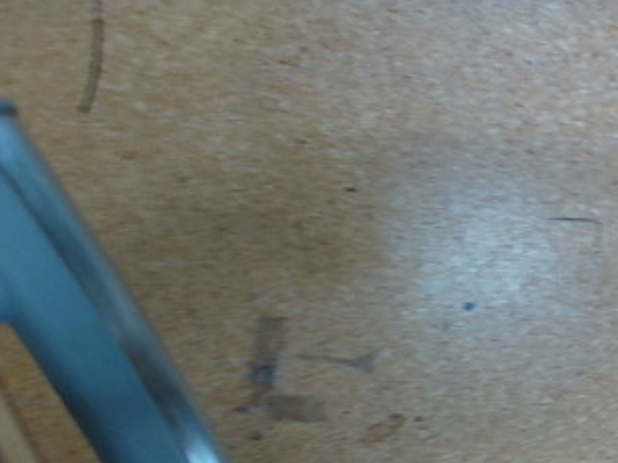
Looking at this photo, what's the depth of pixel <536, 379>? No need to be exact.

It's roughly 9 inches from the lens.

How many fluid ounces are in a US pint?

16 US fluid ounces

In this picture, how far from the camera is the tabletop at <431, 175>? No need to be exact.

The tabletop at <431, 175> sits about 8 inches away.

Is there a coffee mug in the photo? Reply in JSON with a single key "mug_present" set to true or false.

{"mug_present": false}

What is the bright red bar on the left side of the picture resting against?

The bar on the left isn't bright red; it's blue-grey, and it's unclear whether it's resting against anything.

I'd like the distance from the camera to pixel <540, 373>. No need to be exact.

Approximately 9 inches.

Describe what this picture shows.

A blurry close-up of a speckled tan surface with some dark marks and smudges, a patch of glare on the right, and part of a slanted blue-grey object at the lower left.

